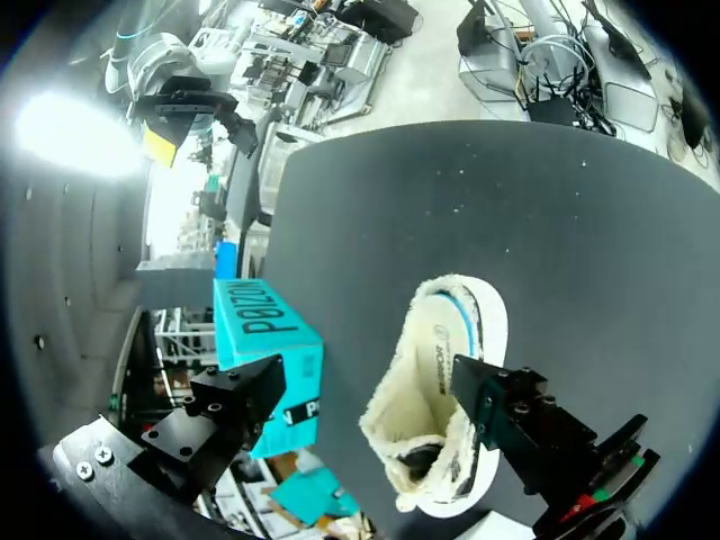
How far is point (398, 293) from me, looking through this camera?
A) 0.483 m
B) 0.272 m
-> B
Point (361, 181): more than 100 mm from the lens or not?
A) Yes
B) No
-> A
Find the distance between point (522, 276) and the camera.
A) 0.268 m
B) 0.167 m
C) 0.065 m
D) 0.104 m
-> B
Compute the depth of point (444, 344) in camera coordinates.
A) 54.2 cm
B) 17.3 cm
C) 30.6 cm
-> B
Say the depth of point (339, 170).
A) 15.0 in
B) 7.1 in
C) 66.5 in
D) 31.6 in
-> A
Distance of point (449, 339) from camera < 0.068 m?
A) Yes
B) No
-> B
